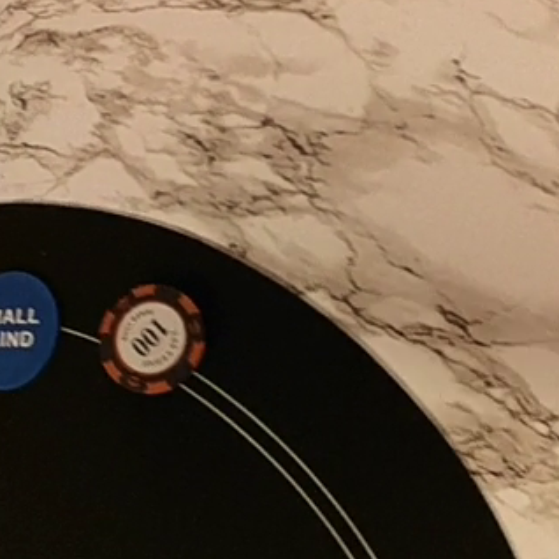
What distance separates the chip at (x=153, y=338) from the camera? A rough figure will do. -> The chip at (x=153, y=338) sits about 0.21 meters away.
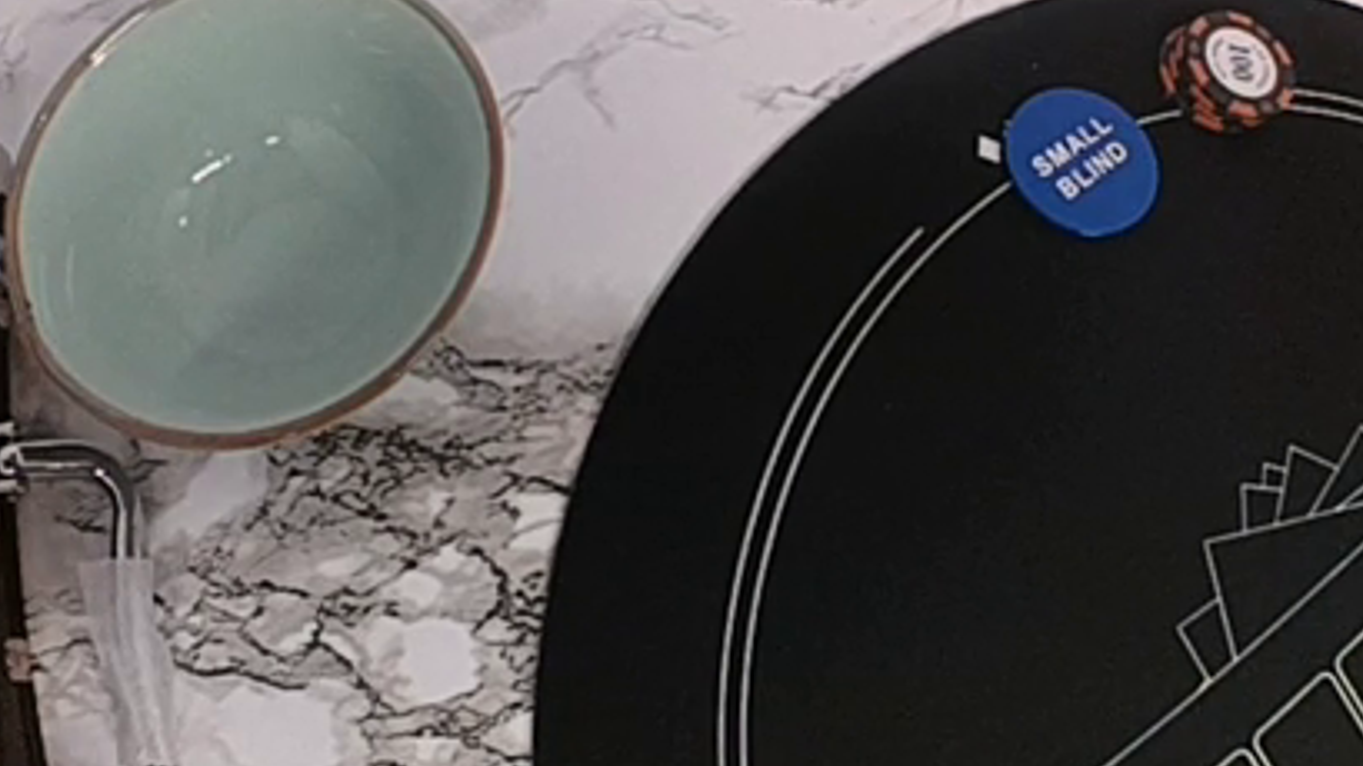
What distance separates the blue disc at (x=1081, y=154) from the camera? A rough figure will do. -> The blue disc at (x=1081, y=154) sits about 0.33 meters away.
